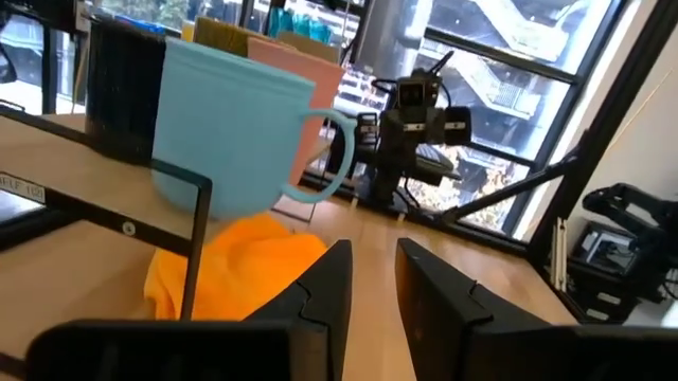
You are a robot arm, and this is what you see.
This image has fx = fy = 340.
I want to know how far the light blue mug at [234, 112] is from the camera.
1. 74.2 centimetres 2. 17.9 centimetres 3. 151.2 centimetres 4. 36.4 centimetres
2.
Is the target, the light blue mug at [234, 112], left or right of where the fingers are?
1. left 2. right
1.
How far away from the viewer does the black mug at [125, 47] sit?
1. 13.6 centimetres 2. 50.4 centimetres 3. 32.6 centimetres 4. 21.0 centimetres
4.
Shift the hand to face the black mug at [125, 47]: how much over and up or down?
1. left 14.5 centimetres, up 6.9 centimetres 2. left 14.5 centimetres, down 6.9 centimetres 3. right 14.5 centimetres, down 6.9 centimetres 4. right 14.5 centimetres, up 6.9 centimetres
1.
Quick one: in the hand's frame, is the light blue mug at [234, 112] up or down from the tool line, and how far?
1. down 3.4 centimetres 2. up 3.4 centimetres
2.
